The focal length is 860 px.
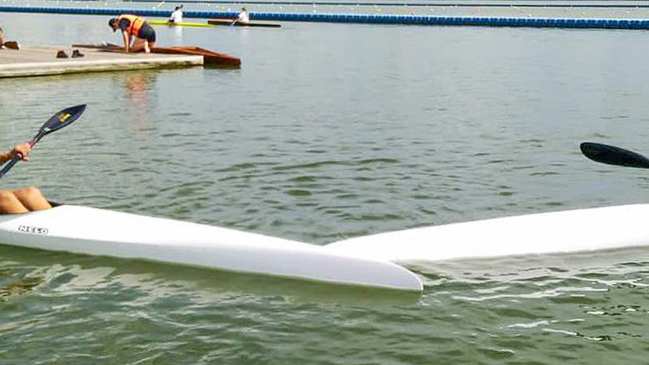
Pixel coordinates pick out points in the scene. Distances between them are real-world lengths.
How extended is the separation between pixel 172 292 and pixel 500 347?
3.03 metres

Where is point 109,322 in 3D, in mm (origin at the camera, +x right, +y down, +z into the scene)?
(-1773, 1152, 7362)

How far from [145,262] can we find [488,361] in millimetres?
3751

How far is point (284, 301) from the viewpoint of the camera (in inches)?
305

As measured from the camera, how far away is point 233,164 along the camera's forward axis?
13753mm

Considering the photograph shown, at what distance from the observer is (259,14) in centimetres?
7887

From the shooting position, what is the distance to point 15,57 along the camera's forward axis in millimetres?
27077

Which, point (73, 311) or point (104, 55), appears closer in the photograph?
point (73, 311)

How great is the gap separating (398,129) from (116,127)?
18.4 feet

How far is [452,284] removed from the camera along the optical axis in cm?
816

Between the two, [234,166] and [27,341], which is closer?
[27,341]

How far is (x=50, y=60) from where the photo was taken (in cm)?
2645

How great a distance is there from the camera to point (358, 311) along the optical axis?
24.7 ft

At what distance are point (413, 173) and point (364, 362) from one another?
691cm

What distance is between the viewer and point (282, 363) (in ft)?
21.6

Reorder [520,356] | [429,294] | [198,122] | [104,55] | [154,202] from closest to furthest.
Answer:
[520,356]
[429,294]
[154,202]
[198,122]
[104,55]

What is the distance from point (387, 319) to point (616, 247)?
126 inches

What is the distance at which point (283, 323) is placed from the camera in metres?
7.29

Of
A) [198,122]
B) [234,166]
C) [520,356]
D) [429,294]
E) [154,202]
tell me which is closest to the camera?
[520,356]

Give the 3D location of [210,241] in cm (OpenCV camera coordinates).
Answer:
(-109, 56, 842)

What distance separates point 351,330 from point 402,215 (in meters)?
3.80

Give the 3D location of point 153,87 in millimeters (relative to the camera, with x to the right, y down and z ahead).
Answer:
(-4733, -2665, 24086)
